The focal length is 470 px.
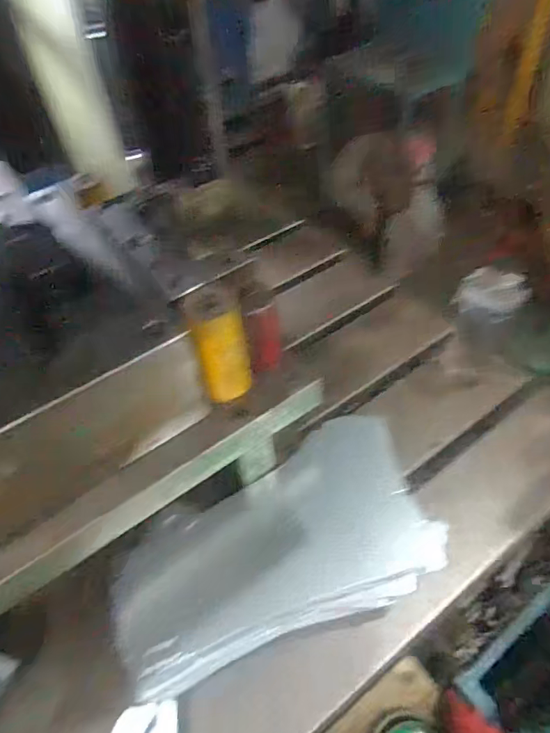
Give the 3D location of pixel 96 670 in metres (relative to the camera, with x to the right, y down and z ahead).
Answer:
(-0.180, 0.307, 0.472)

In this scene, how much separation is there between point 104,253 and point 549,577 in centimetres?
85.0

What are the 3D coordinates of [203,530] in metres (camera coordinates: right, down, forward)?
(-0.081, 0.187, 0.532)

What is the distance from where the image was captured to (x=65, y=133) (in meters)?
1.183

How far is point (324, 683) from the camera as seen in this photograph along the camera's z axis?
0.514m

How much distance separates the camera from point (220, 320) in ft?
1.395

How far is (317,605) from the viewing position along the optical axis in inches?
19.47

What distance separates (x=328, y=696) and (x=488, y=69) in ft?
8.355

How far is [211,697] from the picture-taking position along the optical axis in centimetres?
48.2

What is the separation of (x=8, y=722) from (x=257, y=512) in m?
0.308

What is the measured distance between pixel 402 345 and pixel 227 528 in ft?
1.377

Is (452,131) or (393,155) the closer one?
(393,155)

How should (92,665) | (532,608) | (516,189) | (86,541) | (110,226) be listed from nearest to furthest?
(86,541) → (92,665) → (110,226) → (532,608) → (516,189)

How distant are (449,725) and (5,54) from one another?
138.4 cm

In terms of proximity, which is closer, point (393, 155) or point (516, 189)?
point (393, 155)

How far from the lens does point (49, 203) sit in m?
0.541

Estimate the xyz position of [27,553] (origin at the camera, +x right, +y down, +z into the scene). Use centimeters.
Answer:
(-21.6, 16.4, 40.9)

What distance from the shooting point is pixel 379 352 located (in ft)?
2.550

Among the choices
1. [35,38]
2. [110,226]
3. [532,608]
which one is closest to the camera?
[110,226]

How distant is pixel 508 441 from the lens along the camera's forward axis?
634mm

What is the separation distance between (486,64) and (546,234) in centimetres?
82.2

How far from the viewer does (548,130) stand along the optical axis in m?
2.102
